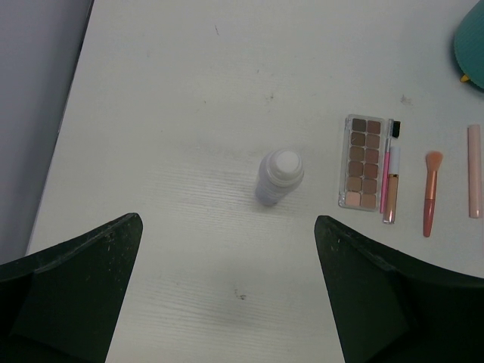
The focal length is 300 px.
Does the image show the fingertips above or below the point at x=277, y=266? above
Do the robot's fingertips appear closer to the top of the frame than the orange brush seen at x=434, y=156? no
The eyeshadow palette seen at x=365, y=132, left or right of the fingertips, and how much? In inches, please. 7.1 right
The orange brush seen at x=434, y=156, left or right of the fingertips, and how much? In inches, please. 10.8 right
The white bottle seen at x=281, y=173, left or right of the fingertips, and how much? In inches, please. 1.6 right
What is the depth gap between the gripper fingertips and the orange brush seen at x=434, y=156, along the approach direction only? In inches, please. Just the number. 8.2
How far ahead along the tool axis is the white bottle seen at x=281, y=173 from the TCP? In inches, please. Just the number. 3.3
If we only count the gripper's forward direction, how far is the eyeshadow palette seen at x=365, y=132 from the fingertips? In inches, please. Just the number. 9.3
